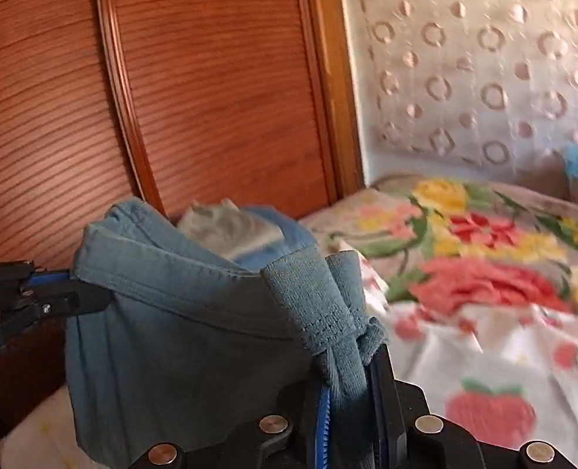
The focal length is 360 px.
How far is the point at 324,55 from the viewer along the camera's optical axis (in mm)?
1220

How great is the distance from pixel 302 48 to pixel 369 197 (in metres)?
0.59

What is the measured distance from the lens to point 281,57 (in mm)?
1112

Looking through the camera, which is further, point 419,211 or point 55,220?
point 419,211

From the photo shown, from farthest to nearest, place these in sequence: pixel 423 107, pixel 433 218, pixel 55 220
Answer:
pixel 423 107, pixel 433 218, pixel 55 220

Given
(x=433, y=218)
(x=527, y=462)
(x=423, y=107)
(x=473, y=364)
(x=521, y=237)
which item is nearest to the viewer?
(x=527, y=462)

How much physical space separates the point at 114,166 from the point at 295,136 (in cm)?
62.5

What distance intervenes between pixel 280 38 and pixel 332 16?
40.38 inches

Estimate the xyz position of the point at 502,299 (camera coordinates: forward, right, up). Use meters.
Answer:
(0.722, 0.479, -0.144)

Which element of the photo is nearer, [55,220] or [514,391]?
[514,391]

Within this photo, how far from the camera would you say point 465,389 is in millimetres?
277

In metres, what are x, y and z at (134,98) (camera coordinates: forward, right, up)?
(0.820, -0.394, 0.339)

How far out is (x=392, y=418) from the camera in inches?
2.89

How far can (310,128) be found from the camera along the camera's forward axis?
127.5cm

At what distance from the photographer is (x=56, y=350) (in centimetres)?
74.4

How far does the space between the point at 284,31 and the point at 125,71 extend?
55.9cm

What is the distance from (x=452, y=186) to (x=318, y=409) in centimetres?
132.5

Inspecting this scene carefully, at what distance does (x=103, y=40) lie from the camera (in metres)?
0.72

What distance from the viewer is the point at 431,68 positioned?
176.8 cm

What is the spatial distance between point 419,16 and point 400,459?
2.14m

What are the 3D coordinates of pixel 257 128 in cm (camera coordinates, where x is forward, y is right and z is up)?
(111.9, -10.5, 33.0)

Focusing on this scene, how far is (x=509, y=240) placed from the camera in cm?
92.3

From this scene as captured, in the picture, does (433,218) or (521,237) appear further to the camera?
(433,218)
